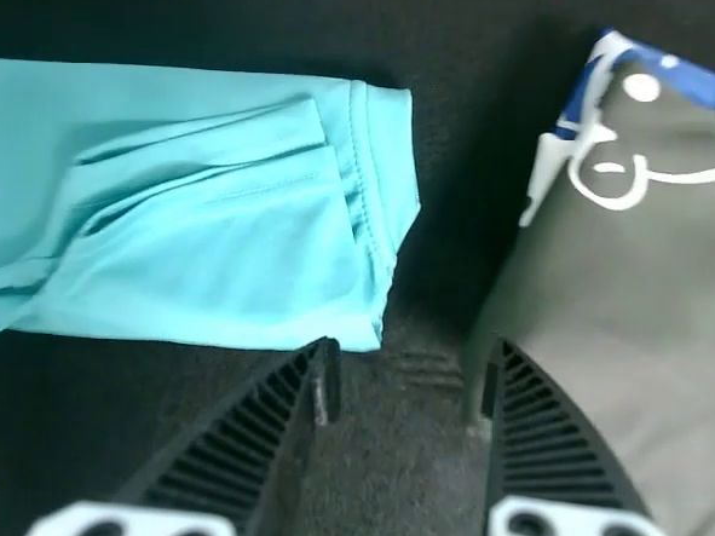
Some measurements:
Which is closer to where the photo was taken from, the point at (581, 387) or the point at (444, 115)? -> point at (581, 387)
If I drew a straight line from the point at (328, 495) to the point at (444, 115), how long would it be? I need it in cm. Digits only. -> 18.8
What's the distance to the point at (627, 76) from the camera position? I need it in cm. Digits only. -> 19.6
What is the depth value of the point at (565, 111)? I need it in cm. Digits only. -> 24.3
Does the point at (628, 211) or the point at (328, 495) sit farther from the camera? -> point at (328, 495)
